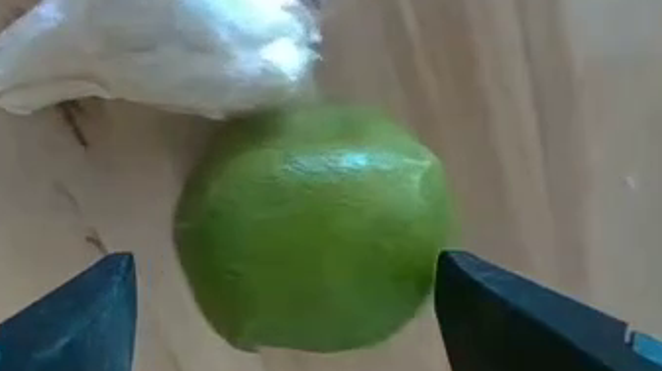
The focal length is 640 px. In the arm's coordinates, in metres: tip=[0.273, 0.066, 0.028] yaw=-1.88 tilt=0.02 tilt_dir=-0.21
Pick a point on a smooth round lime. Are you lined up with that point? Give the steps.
Smooth round lime: at (315, 226)
Going straight down, the gripper lands at: (299, 279)
Gap right in the image ≈ 0.002 m
Gap up in the image ≈ 0.010 m
Image right, in the arm's axes = (cos(yaw), sin(yaw)) = (cos(-1.88), sin(-1.88)) = (-0.304, -0.953)
Image up, in the arm's axes = (-sin(yaw), cos(yaw)) = (0.953, -0.304)
Move = gap right × image right + gap up × image up = 0.002 × (-0.304, -0.953) + 0.010 × (0.953, -0.304) = (0.009, -0.005) m
New position = tip + move = (0.273, 0.066) + (0.009, -0.005) = (0.282, 0.061) m
Distance to move = √(0.009² + (-0.005)²) = 0.010 m
Lined up (within 0.02 m)? 0.010 < 0.02, so yes
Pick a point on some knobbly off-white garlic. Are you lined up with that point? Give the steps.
Knobbly off-white garlic: at (158, 4)
Going straight down, the gripper lands at: (299, 279)
Gap right in the image ≈ -0.023 m
Gap up in the image ≈ 0.045 m
Image right, in the arm's axes = (cos(yaw), sin(yaw)) = (cos(-1.88), sin(-1.88)) = (-0.304, -0.953)
Image up, in the arm's axes = (-sin(yaw), cos(yaw)) = (0.953, -0.304)
Move = gap right × image right + gap up × image up = -0.023 × (-0.304, -0.953) + 0.045 × (0.953, -0.304) = (0.050, 0.008) m
New position = tip + move = (0.273, 0.066) + (0.050, 0.008) = (0.323, 0.074) m
Distance to move = √(0.050² + 0.008²) = 0.051 m
Lined up (within 0.02 m)? 0.051 ≥ 0.02, so no
